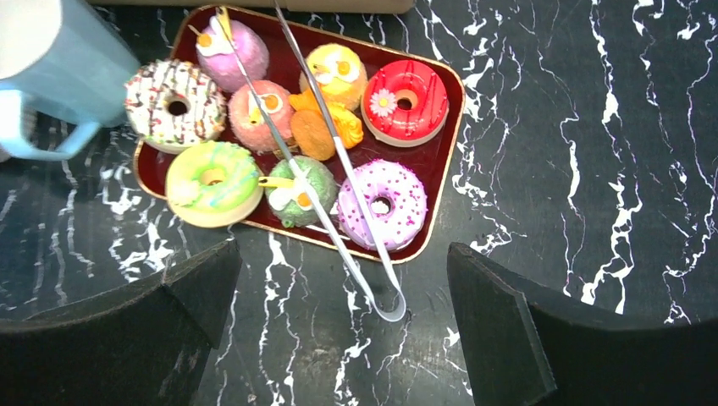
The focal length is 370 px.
In this photo, the way the green donut seen at (295, 216) must go, left or right, to reach the tray seen at (425, 158) is right.
From the camera's view, the hand is located, with respect to the red donut seen at (405, 101), on the left.
In the image, the sideways direction toward the purple donut seen at (392, 188) for the gripper is right.
